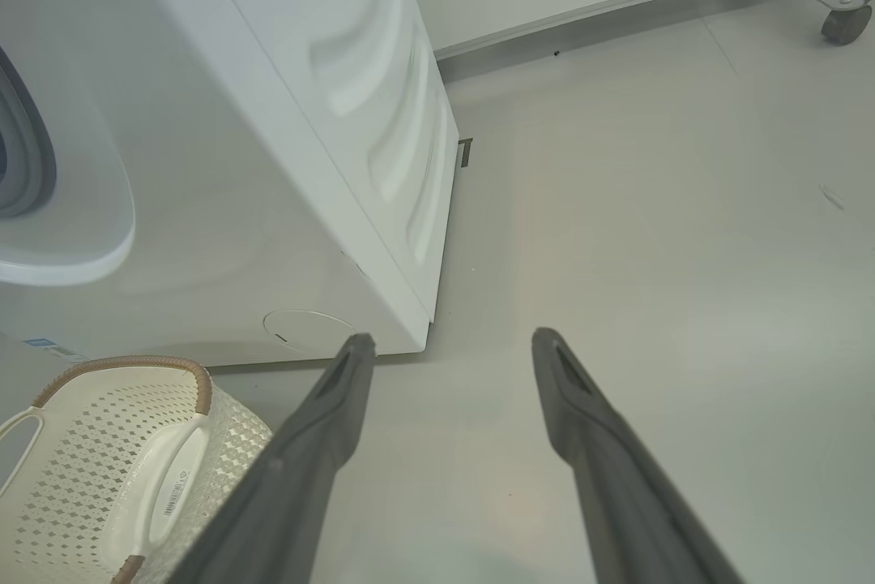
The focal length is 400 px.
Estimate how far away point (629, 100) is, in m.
0.653
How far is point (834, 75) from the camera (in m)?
0.551
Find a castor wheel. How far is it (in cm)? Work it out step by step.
Location: (844, 21)
Endpoints: (821, 30), (867, 23)
Apparent size = sqrt((867 - 821)^2 + (30 - 23)^2) = 47 px
Actual size ≈ 6.7 cm
Distance = focal length * actual size / apparent size = 400 * 6.7 / 47 = 57.0 cm
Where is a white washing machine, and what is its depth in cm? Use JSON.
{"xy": [260, 163], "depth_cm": 25.0}
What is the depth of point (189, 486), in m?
0.326
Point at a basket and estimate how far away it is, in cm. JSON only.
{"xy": [82, 454], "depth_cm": 47.2}
